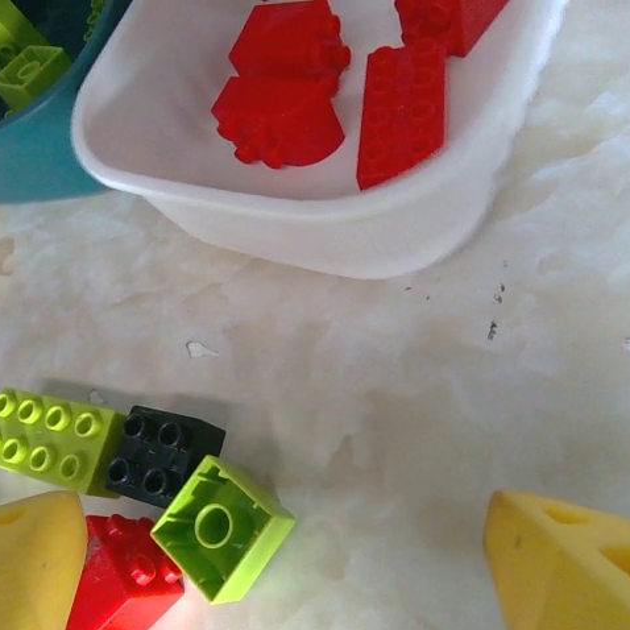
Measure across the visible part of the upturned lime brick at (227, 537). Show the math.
Physical size: about 3.6 cm
Endpoints: (174, 498), (265, 564)
Apparent size = sqrt((265 - 174)^2 + (564 - 498)^2) = 112 px
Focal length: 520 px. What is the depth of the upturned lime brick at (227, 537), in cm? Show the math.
Depth = focal length * physical size / apparent size = 520 * 3.6 / 112 = 16.7 cm
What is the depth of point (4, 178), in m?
0.261
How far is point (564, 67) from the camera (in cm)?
20.3
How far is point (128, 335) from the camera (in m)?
0.233
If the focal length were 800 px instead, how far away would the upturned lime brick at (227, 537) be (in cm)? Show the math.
Depth = focal length * physical size / apparent size = 800 * 3.6 / 112 = 25.7 cm
